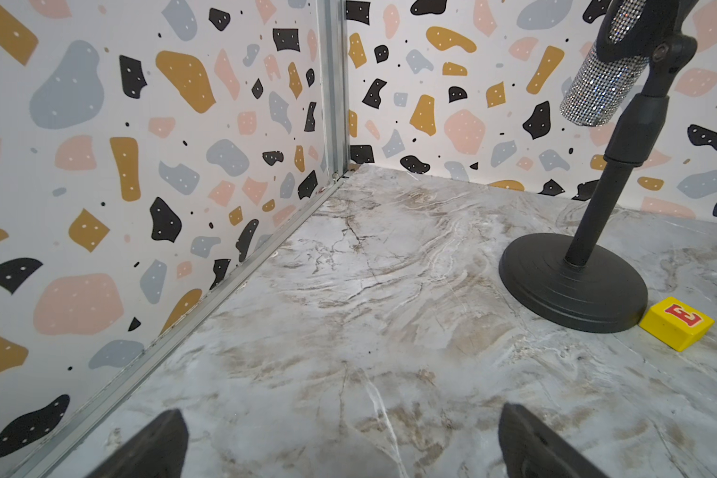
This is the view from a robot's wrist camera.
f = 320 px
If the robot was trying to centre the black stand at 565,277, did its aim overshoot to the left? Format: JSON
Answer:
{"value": "yes"}
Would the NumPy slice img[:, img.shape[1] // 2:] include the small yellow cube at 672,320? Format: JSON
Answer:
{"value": "yes"}
